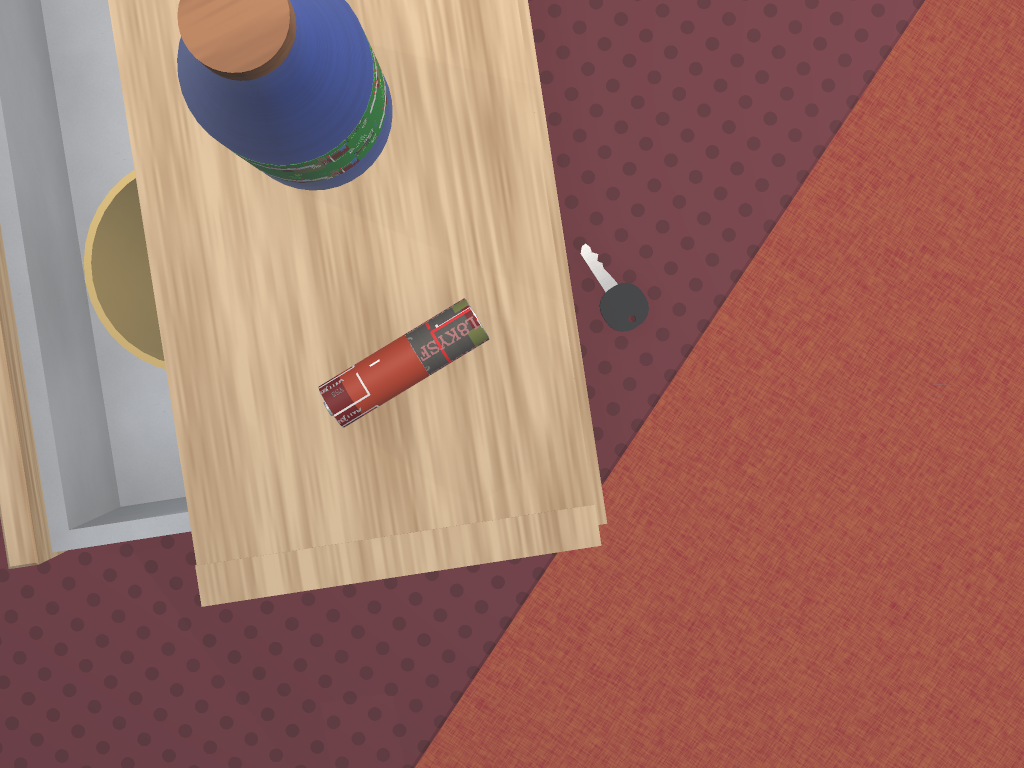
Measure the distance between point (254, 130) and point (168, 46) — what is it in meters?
0.172

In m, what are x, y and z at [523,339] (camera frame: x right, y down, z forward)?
(0.004, -0.017, 0.775)

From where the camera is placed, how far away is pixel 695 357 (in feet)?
6.281

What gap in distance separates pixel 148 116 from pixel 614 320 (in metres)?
0.390

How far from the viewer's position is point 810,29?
1.104m

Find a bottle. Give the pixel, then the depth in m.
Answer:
(286, 86), 0.589 m

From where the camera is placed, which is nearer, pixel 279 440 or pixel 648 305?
pixel 279 440

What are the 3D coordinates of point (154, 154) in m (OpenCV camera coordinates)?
(-0.136, -0.087, 0.772)

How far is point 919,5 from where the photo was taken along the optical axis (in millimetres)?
1105

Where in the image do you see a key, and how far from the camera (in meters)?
(617, 297), 1.103 meters

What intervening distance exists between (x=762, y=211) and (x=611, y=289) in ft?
0.305

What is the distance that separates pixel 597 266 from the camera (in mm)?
1103

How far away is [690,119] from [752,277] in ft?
2.689

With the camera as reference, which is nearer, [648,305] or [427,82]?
[427,82]

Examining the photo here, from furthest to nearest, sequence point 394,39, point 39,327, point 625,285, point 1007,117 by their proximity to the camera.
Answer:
point 1007,117
point 625,285
point 39,327
point 394,39

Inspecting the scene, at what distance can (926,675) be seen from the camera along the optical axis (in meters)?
1.923

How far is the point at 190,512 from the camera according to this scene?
776 millimetres

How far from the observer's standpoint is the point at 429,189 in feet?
2.537

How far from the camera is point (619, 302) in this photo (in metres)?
1.103
